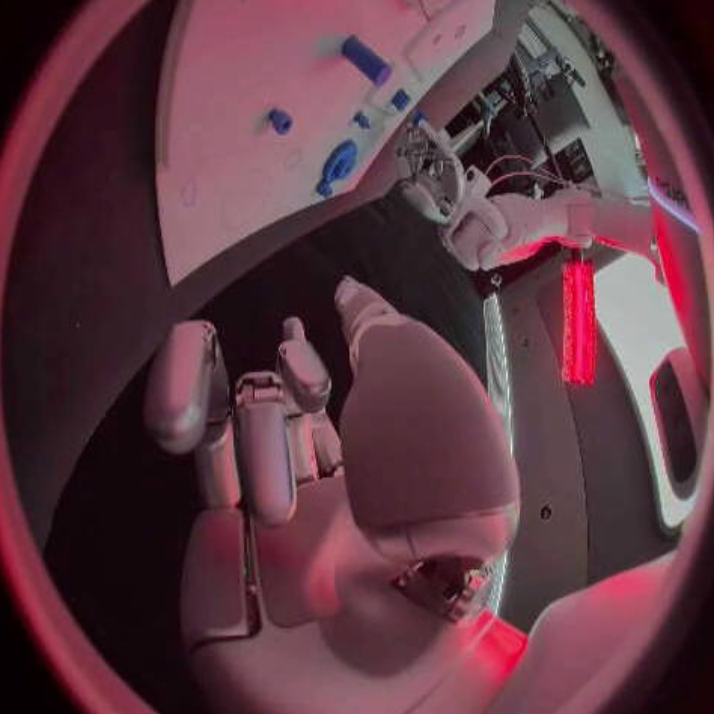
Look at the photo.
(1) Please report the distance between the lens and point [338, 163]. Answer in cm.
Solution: Somewhere near 23.5 centimetres.
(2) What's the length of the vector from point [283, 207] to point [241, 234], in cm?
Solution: About 7.0 centimetres, straight-line.
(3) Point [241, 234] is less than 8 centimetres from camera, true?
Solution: No
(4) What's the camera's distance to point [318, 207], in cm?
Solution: Its depth is about 35.1 centimetres.
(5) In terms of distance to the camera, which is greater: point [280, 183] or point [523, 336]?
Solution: That's point [523, 336].
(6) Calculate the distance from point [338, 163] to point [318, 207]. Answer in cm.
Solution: That's roughly 12.7 centimetres.
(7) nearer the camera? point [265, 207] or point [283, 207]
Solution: The closer one is point [265, 207].
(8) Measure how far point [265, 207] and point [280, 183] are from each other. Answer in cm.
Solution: About 3.0 centimetres apart.
